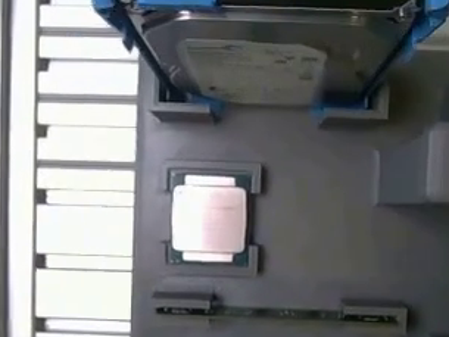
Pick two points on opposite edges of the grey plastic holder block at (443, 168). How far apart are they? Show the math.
Actual size ~ 2.8 cm
Opposite edges: (443, 122), (443, 203)
Size in the image = 203 - 122 = 81 px
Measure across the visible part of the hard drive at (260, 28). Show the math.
Actual size ~ 11.3 cm
Opposite edges: (108, 20), (425, 37)
Size in the image = sqrt((425 - 108)**2 + (37 - 20)**2) = 317 px
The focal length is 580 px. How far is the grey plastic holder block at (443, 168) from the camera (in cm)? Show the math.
Depth = focal length * actual size / size in the image = 580 * 2.8 / 81 = 20.0 cm
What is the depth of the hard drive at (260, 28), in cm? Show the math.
Depth = focal length * actual size / size in the image = 580 * 11.3 / 317 = 20.7 cm
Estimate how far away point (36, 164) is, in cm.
35.8
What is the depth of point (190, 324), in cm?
32.7
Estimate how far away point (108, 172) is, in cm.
35.5
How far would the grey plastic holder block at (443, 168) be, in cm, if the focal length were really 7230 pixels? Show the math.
Depth = focal length * actual size / size in the image = 7230 * 2.8 / 81 = 249.9 cm
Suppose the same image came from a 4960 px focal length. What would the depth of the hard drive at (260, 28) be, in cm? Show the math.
Depth = focal length * actual size / size in the image = 4960 * 11.3 / 317 = 176.8 cm
